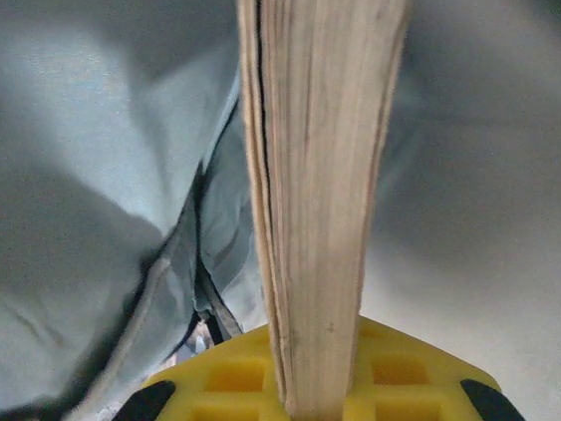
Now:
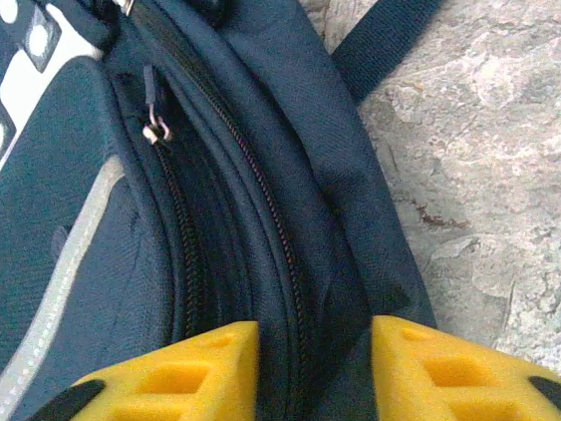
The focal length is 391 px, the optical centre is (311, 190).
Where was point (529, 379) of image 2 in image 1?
on the gripper
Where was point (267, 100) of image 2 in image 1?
out of view
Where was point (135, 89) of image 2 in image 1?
out of view
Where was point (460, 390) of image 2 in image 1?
on the gripper
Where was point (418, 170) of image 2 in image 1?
out of view
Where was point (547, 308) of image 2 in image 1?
out of view
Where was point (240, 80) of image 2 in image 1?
out of view
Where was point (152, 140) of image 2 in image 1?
out of view
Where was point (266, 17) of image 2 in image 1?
out of view
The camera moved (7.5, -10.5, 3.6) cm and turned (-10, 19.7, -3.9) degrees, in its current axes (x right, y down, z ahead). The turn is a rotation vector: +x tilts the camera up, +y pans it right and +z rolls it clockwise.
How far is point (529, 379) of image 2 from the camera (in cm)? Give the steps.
Match in image 1: it moves with the camera, so can't triangulate
Estimated depth ≈ 6.3 cm
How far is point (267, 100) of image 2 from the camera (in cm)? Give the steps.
Match in image 1: out of view, so can't triangulate
Estimated depth ≈ 13.1 cm
